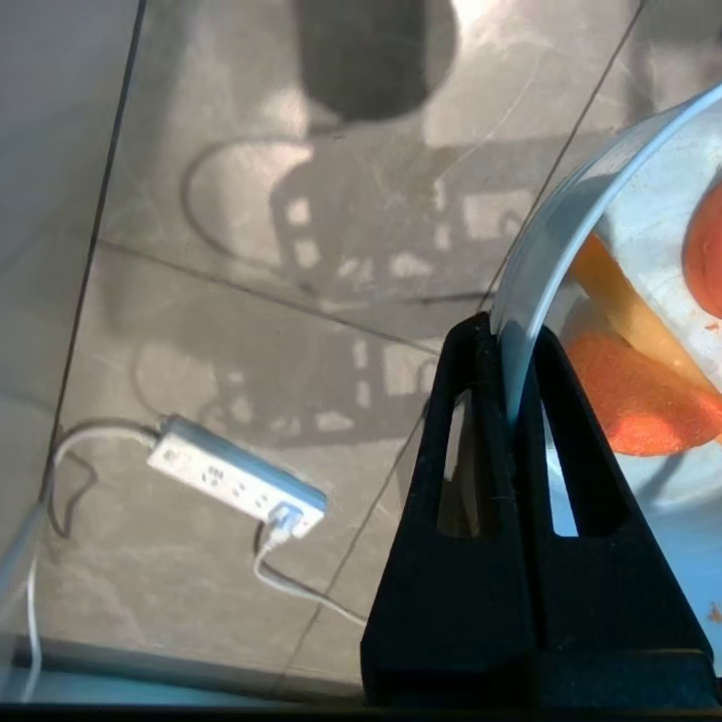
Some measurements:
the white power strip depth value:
70.5 cm.
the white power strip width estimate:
6.2 cm.
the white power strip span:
20.4 cm.
